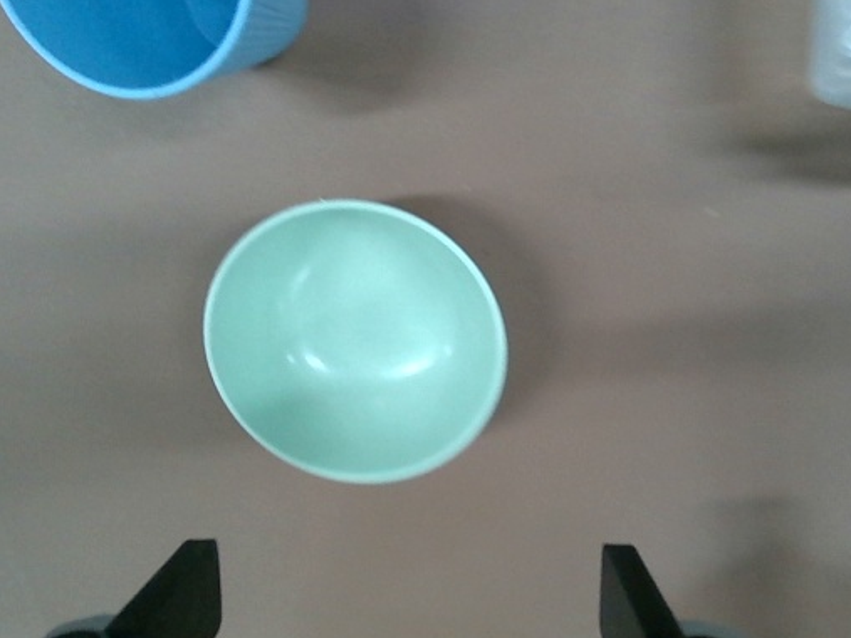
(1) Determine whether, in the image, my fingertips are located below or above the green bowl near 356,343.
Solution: below
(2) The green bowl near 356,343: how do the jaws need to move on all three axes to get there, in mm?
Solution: left: 42; up: 27; forward: 185
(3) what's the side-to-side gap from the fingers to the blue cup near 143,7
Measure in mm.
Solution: left: 113
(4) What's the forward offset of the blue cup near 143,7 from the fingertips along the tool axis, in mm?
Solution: 113
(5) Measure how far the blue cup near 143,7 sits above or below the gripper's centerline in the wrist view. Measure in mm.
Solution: up: 173
